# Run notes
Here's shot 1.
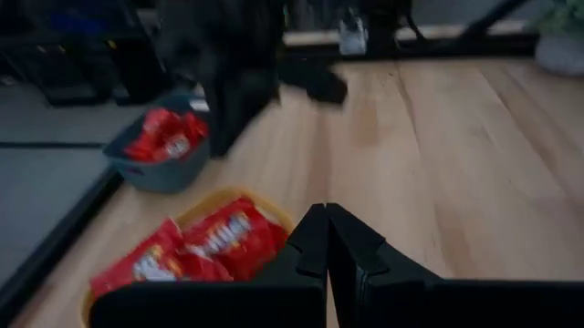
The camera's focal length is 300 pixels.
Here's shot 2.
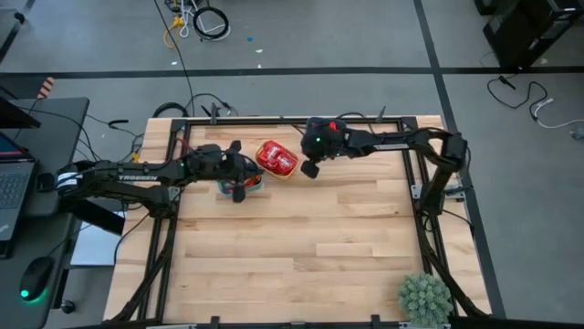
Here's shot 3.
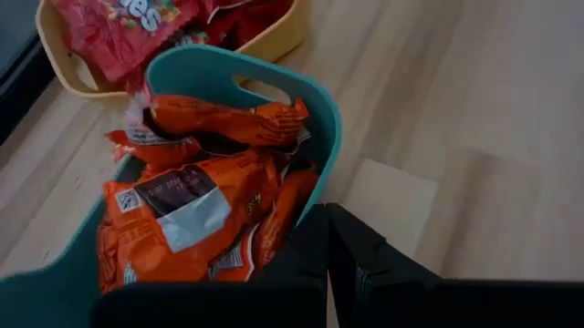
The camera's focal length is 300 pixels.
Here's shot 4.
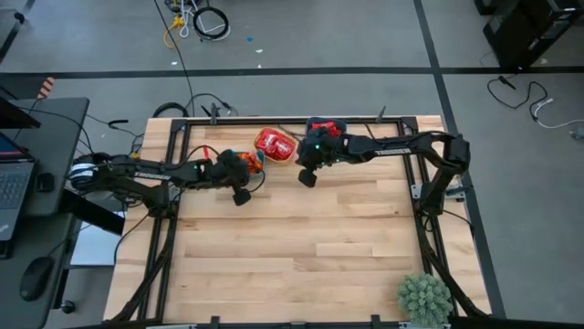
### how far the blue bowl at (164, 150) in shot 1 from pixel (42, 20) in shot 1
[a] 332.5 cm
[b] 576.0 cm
a

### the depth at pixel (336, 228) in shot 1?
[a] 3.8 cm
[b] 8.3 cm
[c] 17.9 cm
b

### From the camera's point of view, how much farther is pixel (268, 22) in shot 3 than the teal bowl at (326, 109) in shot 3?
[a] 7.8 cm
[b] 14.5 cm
a

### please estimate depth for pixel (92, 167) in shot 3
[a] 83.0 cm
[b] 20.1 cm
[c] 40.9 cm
b

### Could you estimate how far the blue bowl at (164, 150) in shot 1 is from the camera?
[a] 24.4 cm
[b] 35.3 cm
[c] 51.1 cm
b

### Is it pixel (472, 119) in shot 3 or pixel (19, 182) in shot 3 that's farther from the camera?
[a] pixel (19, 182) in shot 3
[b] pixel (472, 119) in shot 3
a

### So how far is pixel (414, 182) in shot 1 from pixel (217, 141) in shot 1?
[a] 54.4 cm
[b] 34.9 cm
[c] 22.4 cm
c

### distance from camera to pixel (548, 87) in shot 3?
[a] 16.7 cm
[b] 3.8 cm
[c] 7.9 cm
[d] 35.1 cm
a

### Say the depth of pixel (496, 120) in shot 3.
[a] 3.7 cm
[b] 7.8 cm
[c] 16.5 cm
c

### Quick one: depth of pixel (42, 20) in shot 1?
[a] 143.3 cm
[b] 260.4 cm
b

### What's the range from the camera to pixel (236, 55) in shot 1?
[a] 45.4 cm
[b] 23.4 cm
b

